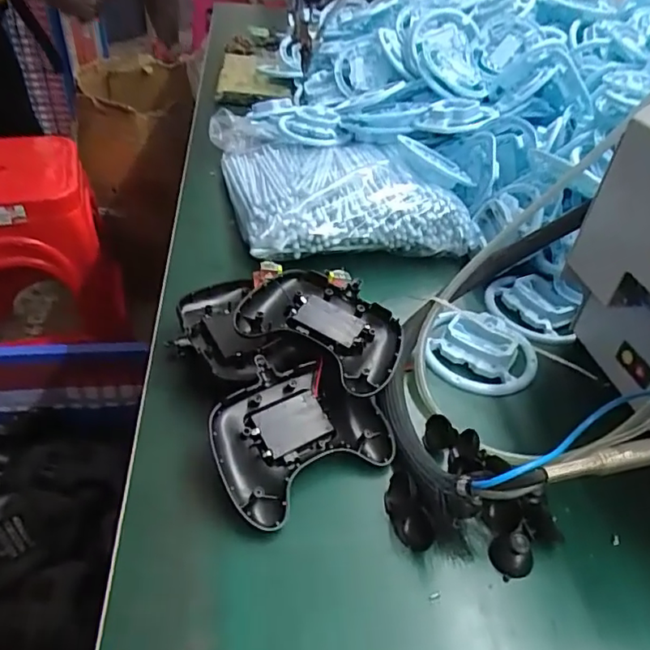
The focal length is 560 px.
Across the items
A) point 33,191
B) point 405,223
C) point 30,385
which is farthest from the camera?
point 33,191

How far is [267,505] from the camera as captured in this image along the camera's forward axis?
14.19 inches

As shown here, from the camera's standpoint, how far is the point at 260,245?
1.786ft

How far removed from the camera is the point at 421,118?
2.407ft

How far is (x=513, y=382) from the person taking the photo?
0.473 metres

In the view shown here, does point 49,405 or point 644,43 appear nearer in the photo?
point 644,43

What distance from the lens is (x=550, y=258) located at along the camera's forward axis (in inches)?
22.80

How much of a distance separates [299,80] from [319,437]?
30.45 inches

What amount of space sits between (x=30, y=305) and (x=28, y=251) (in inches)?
30.71

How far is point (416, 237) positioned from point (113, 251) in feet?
4.384

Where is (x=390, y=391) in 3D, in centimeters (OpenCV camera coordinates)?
(5.1, 5.2, 43.3)

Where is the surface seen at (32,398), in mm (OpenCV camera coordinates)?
(-529, 133, 1007)

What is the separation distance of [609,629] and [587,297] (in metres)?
0.276

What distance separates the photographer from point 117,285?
1.715m

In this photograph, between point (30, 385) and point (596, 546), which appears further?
point (30, 385)

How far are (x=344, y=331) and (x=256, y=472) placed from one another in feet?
0.416

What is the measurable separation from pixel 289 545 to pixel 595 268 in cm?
32.1

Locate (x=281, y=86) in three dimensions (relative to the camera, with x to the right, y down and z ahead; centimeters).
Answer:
(-7.9, -43.6, 101.5)

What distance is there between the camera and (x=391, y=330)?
0.451 meters

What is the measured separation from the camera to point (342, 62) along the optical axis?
0.946 m

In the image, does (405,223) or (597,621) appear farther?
(405,223)

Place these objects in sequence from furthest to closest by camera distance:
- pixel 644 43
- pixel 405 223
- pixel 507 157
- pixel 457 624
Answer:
1. pixel 644 43
2. pixel 507 157
3. pixel 405 223
4. pixel 457 624

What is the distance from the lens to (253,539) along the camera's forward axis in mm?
349
